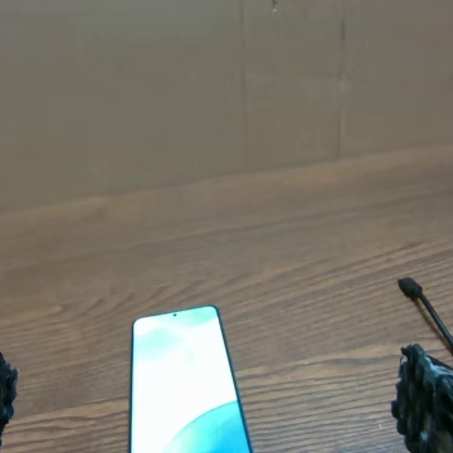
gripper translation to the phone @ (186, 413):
14 millimeters left / 158 millimeters down / 118 millimeters forward.
